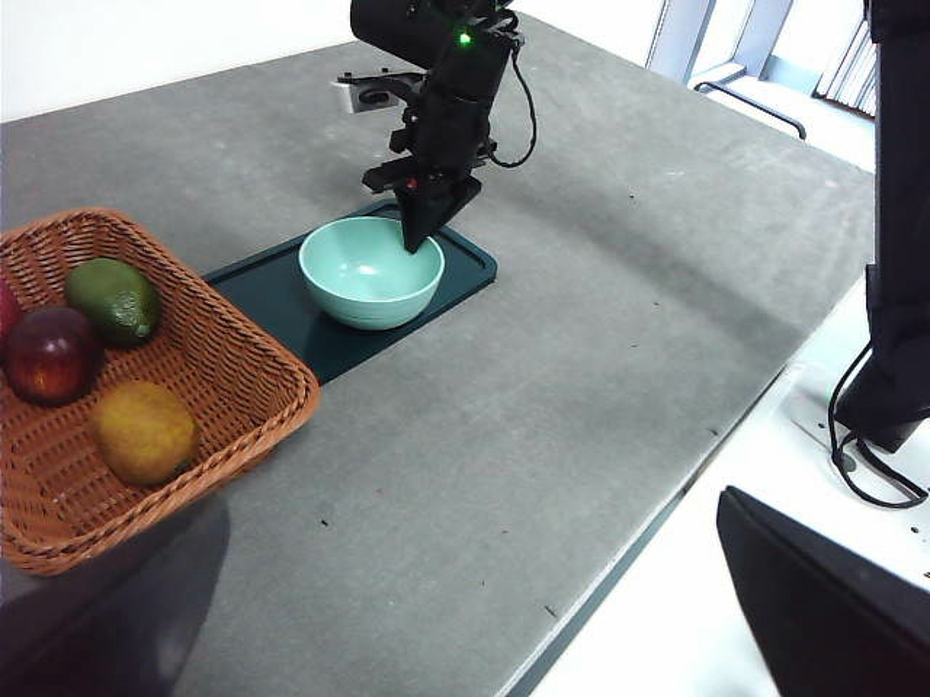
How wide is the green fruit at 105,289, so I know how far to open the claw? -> 5.0 cm
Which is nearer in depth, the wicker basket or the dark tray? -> the wicker basket
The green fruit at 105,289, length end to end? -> 7.3 cm
